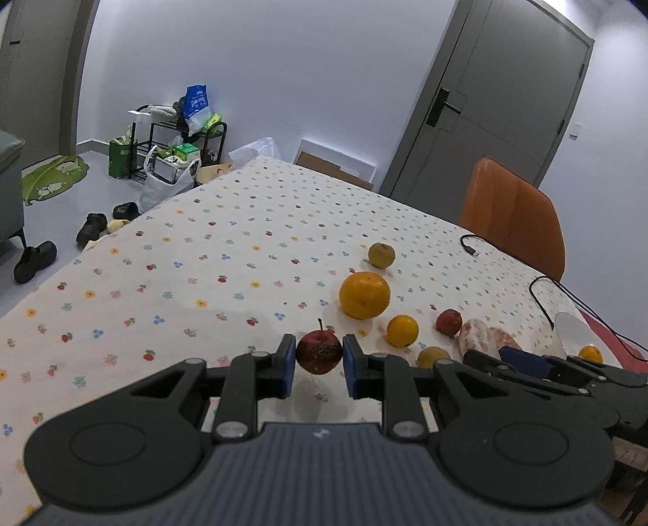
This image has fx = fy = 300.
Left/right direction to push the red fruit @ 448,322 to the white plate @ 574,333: right.
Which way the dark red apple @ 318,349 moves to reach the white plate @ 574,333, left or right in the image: right.
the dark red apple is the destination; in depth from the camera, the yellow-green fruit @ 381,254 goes closer
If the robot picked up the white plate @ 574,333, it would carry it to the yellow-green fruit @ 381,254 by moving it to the left in the frame.
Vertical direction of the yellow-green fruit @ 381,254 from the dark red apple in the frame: up
